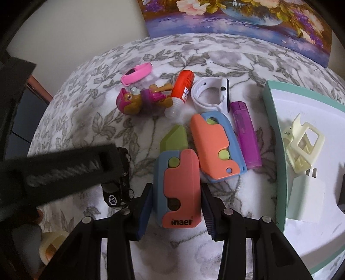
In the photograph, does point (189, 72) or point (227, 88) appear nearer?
point (227, 88)

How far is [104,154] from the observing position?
0.06 meters

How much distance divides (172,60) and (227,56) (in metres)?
0.10

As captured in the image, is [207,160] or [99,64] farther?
[99,64]

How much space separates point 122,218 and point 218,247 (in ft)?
0.31

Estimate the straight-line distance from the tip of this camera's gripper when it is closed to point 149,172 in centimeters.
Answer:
3.5

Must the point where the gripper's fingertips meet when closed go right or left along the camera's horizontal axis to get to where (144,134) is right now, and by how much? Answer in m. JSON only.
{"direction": "left", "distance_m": 0.039}

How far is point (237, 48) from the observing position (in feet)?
0.62

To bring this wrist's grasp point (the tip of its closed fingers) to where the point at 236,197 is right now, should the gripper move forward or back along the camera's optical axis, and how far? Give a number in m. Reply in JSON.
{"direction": "back", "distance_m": 0.018}

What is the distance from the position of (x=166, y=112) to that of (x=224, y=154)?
0.08 m

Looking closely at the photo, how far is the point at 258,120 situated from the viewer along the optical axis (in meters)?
0.13

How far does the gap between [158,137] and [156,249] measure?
0.415ft

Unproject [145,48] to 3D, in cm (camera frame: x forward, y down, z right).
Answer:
(27.0, -27.7, -7.9)

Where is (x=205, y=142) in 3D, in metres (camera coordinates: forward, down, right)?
(0.118, -0.009, 0.028)

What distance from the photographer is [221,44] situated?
0.20 m

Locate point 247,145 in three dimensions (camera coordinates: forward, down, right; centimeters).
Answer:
(11.8, -0.6, 7.1)

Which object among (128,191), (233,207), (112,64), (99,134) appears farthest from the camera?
(112,64)

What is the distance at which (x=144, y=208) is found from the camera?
0.282 feet

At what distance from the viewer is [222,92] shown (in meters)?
0.12

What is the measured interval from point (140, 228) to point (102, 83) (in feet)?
1.05

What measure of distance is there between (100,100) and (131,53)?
0.20 metres

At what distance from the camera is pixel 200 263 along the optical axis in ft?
0.31

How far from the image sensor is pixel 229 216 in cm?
6.9

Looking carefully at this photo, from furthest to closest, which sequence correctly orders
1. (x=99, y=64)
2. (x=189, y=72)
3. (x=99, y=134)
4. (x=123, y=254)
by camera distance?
1. (x=99, y=64)
2. (x=99, y=134)
3. (x=189, y=72)
4. (x=123, y=254)

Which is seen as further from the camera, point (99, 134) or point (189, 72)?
point (99, 134)

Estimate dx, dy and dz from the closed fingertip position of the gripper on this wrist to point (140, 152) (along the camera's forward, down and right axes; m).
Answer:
(0.025, -0.035, -0.042)

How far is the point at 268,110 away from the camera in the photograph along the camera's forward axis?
124 millimetres
